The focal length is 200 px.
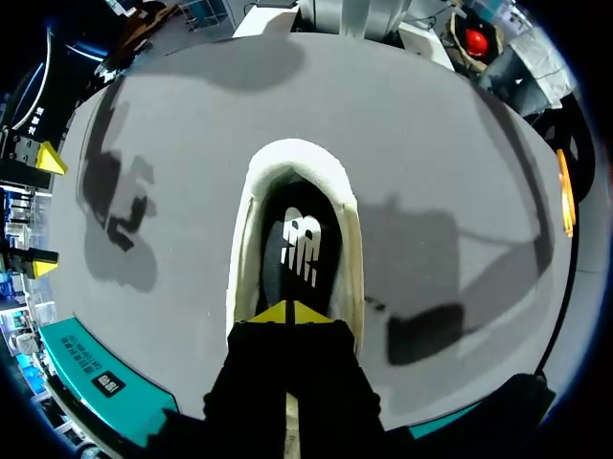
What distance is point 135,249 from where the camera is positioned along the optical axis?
0.209m

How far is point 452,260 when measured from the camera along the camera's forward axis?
185mm

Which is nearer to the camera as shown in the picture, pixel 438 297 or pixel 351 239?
pixel 351 239

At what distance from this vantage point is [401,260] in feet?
0.623

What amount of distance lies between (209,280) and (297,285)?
0.368 ft

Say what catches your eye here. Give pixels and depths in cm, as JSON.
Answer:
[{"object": "dark insole", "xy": [299, 244], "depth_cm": 14.7}]

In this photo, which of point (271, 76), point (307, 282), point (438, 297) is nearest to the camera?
point (307, 282)

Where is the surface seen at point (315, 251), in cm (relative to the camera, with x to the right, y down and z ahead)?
(1.1, 1.6, 14.4)

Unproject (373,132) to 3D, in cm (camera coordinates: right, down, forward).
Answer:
(8.0, -10.7, 19.6)

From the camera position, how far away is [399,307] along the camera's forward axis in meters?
0.188

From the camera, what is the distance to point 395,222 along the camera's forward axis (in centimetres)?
19.2

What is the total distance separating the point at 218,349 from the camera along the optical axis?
0.198m

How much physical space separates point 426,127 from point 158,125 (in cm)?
36.4

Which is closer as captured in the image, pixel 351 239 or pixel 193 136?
pixel 351 239

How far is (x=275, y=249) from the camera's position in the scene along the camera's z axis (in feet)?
0.493

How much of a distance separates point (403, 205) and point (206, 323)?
0.841ft

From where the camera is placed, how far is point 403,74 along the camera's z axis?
0.195 meters

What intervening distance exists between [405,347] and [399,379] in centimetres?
5.3
